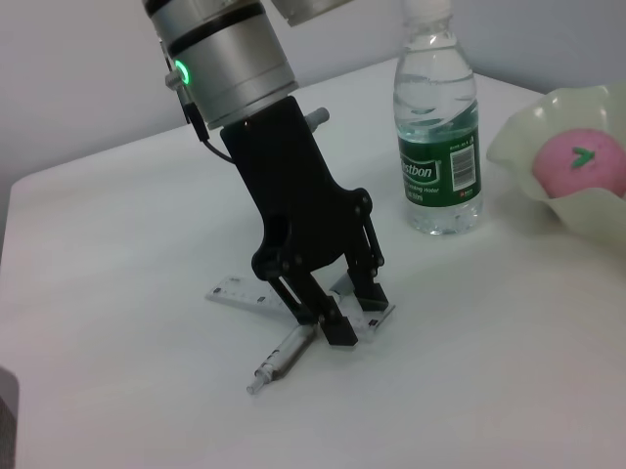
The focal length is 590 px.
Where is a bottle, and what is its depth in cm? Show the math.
Location: (439, 133)
Edges: (395, 118), (478, 114)
Span in the image = √((478 − 395)² + (118 − 114)²) = 83 px
True span ≈ 5.8 cm
Depth = focal length × true span / span in the image = 590 × 5.8 / 83 = 41.2 cm
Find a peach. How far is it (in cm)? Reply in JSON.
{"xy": [582, 161], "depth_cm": 42.2}
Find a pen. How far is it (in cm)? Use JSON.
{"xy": [282, 357], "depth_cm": 37.1}
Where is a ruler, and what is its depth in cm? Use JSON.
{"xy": [256, 298], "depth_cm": 44.3}
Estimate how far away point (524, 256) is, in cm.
42.4
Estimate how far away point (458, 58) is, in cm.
40.4
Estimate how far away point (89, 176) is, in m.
0.733
